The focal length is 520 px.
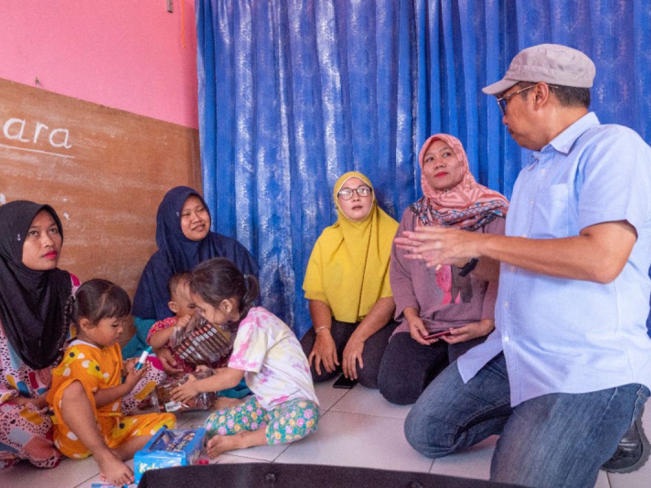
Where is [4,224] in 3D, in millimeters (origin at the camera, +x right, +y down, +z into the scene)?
(-1128, -67, 1787)

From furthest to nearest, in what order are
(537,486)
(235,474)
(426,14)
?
(426,14), (537,486), (235,474)

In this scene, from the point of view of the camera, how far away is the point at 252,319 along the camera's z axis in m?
1.78

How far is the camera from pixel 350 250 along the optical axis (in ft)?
8.56

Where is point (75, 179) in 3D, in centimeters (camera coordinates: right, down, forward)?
(-118, -31, 241)

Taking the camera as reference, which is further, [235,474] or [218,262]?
[218,262]

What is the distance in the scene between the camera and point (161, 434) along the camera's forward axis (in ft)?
5.05

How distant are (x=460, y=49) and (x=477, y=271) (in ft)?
4.58

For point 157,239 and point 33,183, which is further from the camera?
point 157,239

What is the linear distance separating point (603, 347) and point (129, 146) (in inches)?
94.5

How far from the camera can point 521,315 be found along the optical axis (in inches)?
50.0

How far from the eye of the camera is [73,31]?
7.90 feet

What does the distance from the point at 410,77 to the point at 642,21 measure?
3.22 feet

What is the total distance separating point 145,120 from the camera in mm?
2829

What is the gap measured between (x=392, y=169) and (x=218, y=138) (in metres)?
1.09

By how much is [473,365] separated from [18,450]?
144 centimetres

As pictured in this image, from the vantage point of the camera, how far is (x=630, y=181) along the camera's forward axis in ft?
3.53

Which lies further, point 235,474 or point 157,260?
point 157,260

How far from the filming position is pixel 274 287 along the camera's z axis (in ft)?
9.70

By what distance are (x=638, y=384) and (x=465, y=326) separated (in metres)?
0.94

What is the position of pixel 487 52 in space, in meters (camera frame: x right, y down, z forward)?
(0.73, -0.87, 2.35)

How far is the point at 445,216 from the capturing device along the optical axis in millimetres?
2184

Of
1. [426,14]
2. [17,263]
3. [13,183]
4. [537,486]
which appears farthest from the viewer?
[426,14]
